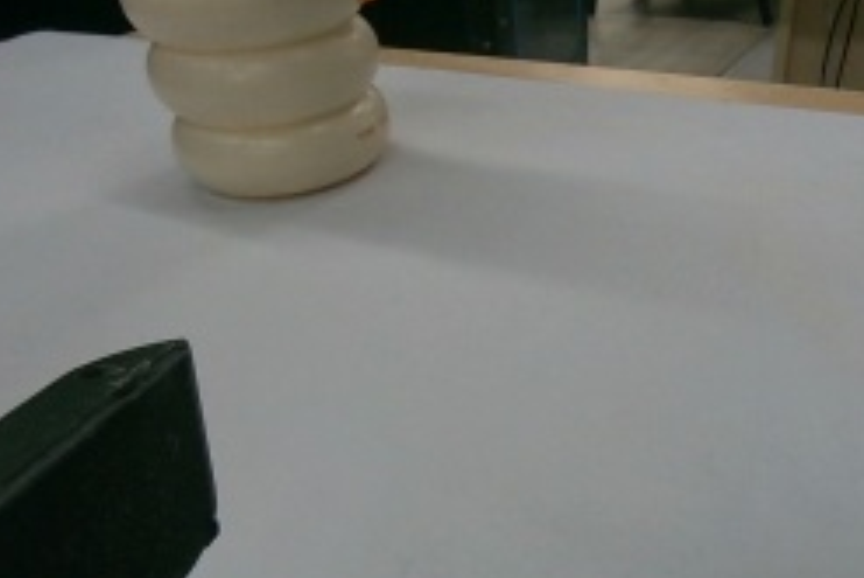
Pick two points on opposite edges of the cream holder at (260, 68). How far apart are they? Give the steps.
True size: about 9.2 cm
Edge pixels: (152, 77), (369, 77)
Size in pixels = 369 - 152 = 217 px
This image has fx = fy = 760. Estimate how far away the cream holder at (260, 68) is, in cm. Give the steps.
Distance from the camera = focal length * true size / size in pixels = 760 * 9.2 / 217 = 32.2 cm
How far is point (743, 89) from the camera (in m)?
0.494
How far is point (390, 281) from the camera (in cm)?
28.8
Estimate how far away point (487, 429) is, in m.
0.219
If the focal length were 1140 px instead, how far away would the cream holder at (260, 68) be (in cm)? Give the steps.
Distance from the camera = focal length * true size / size in pixels = 1140 * 9.2 / 217 = 48.3 cm
